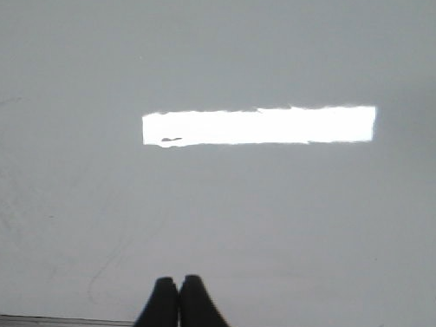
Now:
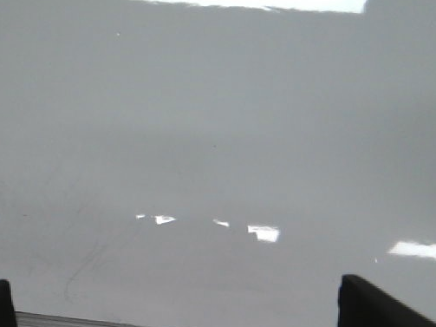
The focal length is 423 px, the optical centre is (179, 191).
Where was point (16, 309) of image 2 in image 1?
[38, 314]
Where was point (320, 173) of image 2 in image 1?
[340, 151]
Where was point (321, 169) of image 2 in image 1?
[341, 148]
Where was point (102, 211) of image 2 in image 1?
[127, 205]
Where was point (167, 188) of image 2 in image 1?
[190, 179]
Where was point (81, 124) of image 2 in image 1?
[107, 130]
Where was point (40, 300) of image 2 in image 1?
[61, 303]
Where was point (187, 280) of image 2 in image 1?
[217, 269]
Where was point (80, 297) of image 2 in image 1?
[103, 297]
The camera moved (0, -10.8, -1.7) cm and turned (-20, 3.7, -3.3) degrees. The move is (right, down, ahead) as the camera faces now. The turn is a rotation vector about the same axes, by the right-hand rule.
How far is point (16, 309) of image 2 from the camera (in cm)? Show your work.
Match in image 1: (38, 314)
Lens distortion: small
Without the rotation = (38, 314) rotated by (20, -3.7, 3.3) degrees = (10, 155)
Shift in y = 155 − 309 = -154 px
Pixels from centre = 155 − 191 = -36 px
Depth = (focal length × move down − pixels from centre × move ahead) ÷ shift = (423 × (-10.8) − (-36) × (-1.7)) ÷ (-154) = (-4568.4 − 61.2) ÷ (-154) = -4629.6 ÷ (-154) = 30.1 cm
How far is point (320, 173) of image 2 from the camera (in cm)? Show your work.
Match in image 1: (340, 151)
Lens distortion: small
Without the rotation = (340, 151) rotated by (20, -3.7, 3.3) degrees = (330, 3)
Shift in y = 3 − 173 = -170 px
Pixels from centre = 3 − 191 = -188 px
Depth = (focal length × move down − pixels from centre × move ahead) ÷ shift = (423 × (-10.8) − (-188) × (-1.7)) ÷ (-170) = (-4568.4 − 319.6) ÷ (-170) = -4888 ÷ (-170) = 28.8 cm
